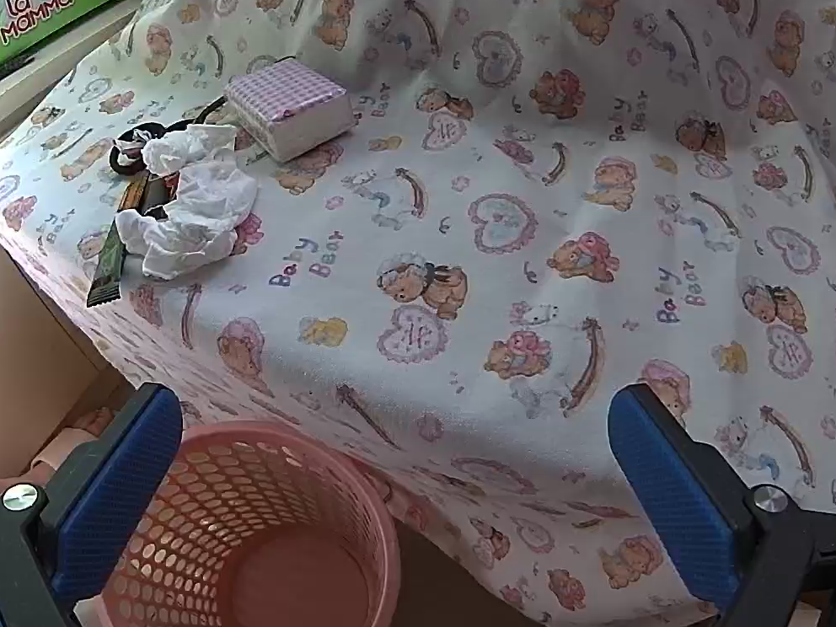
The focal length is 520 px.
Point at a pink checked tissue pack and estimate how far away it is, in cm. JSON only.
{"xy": [292, 109], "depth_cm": 27.1}
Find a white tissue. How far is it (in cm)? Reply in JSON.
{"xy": [217, 193], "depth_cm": 23.8}
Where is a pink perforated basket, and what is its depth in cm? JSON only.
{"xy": [249, 597], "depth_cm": 45.4}
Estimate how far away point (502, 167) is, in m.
0.260
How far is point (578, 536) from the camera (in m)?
0.231
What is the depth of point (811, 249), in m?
0.212
